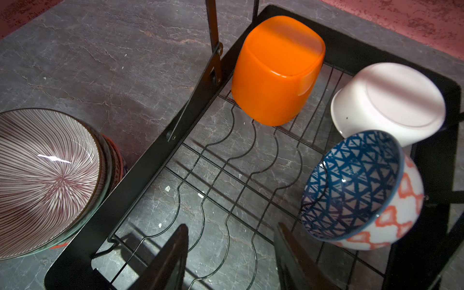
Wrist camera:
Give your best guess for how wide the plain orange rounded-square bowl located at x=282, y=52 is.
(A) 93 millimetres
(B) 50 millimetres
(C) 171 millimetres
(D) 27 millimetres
A
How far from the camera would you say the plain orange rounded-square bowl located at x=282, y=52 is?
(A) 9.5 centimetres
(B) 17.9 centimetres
B
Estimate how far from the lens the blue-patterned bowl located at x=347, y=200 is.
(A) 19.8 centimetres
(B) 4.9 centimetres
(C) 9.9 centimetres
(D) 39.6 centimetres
A
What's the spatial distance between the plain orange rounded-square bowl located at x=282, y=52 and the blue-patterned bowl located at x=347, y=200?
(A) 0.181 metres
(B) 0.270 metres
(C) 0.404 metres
A
